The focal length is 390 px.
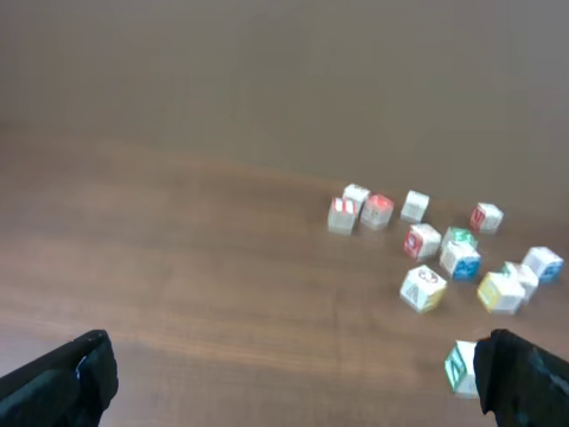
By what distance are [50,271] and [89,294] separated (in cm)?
4.9

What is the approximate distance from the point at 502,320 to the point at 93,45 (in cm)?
63.2

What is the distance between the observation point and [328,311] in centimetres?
36.0

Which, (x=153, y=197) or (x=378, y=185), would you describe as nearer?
(x=153, y=197)

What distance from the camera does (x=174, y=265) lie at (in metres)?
0.39

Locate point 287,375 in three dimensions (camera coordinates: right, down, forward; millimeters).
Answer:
(3, 123, 293)

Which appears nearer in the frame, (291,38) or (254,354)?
(254,354)

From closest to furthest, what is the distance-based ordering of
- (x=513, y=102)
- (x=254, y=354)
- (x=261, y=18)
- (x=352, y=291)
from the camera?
1. (x=254, y=354)
2. (x=352, y=291)
3. (x=261, y=18)
4. (x=513, y=102)

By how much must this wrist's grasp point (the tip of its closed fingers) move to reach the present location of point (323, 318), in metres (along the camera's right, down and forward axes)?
(0.032, 0.062, 0.256)

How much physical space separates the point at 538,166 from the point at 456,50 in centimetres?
24.5

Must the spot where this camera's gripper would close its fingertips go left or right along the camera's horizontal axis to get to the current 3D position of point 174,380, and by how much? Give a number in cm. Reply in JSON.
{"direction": "left", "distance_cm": 8.1}

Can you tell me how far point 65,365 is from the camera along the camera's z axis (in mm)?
78

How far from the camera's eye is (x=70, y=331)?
0.983 feet

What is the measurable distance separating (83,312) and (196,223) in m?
0.16

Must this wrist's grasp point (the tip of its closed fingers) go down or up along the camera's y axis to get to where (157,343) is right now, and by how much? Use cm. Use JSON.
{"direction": "down", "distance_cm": 6.7}

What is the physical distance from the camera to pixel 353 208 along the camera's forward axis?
19.43 inches

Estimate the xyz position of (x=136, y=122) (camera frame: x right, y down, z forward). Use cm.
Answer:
(-22.8, -14.1, 60.8)

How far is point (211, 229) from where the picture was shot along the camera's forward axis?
1.472 ft

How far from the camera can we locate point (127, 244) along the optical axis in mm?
399

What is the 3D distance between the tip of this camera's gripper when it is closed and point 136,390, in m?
0.22

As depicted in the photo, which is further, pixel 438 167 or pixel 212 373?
pixel 438 167

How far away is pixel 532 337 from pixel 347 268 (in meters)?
0.20

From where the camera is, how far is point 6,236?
381mm

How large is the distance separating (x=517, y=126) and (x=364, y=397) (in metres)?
0.50

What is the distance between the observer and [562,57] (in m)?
0.53

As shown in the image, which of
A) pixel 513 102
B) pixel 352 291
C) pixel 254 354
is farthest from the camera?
pixel 513 102

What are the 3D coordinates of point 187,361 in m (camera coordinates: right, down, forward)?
(-0.072, 0.111, 0.291)
